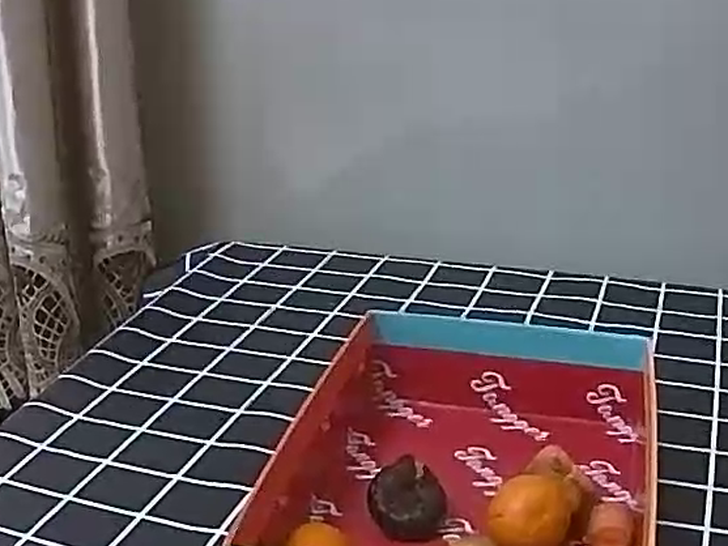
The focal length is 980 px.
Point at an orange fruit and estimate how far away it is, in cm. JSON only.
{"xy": [533, 506], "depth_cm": 41.8}
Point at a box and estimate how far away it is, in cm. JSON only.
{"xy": [468, 399], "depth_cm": 55.5}
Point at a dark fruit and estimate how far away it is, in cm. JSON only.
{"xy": [411, 506], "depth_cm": 44.4}
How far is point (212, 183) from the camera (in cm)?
86.4
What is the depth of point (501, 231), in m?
0.785
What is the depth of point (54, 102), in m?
0.757
